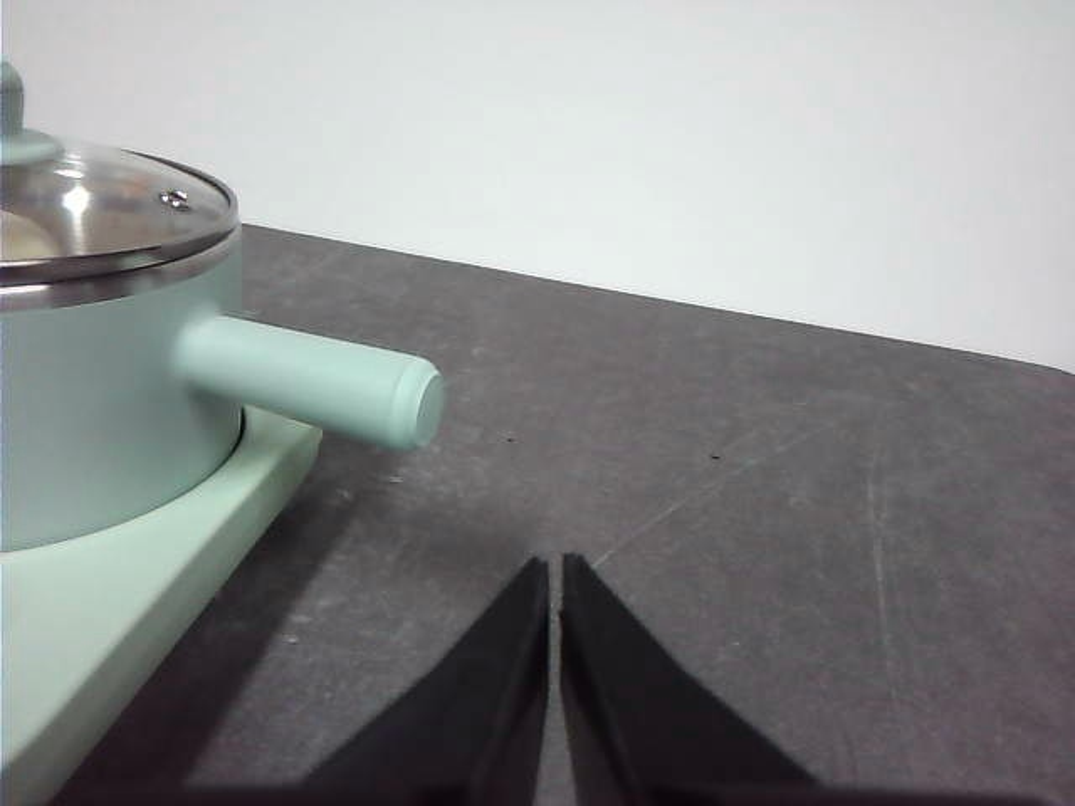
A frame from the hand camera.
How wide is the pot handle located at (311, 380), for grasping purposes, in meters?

0.028 m

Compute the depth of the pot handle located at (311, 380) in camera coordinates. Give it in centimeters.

23.7 cm

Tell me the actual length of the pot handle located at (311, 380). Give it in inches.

3.4 in

